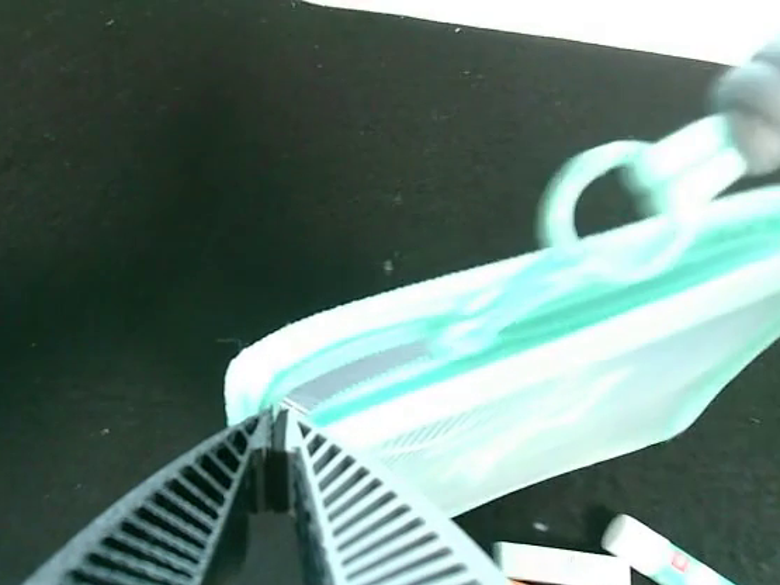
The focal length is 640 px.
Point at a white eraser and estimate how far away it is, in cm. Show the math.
Position in the image: (522, 561)
Edges: (560, 584), (564, 550)
Size in pixels = sqrt((564 - 560)**2 + (584 - 550)**2) = 34 px
Physical size ~ 1.3 cm
Distance from the camera = focal length * physical size / size in pixels = 640 * 1.3 / 34 = 24.5 cm
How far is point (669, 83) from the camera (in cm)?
28.4
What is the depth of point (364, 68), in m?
0.28
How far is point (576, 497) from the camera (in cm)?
26.7
